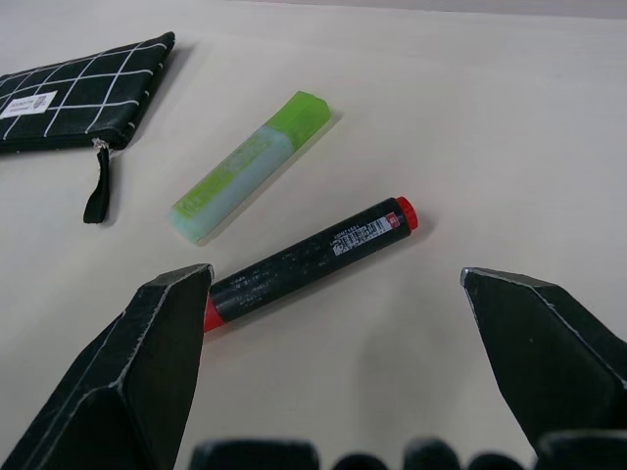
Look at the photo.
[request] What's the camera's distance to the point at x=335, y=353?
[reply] about 158 mm
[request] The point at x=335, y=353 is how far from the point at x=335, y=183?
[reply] about 93 mm
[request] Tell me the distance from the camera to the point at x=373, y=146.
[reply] about 219 mm
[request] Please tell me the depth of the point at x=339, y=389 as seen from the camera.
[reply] about 149 mm
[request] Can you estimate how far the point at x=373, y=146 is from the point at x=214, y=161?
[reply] about 102 mm
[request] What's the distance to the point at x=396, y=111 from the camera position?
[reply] about 232 mm
